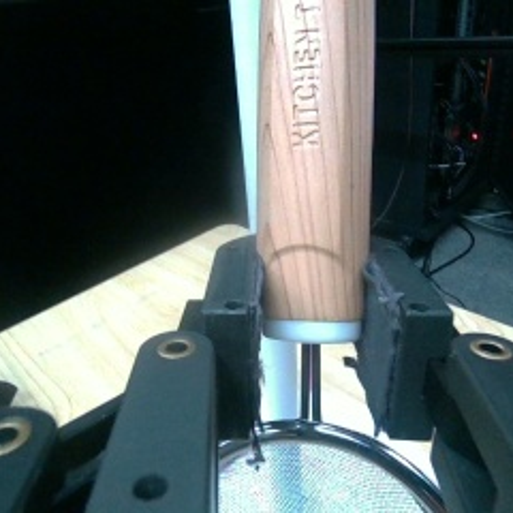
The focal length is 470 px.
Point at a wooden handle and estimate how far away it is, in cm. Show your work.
Position in the image: (315, 114)
Edge pixels: (259, 168), (368, 168)
Size in pixels = 368 - 259 = 109 px
Real size ≈ 2.3 cm
Distance = focal length × real size / size in pixels = 470 × 2.3 / 109 = 9.9 cm
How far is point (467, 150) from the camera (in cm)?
192.2
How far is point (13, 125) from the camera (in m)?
1.128
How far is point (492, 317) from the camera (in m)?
1.405
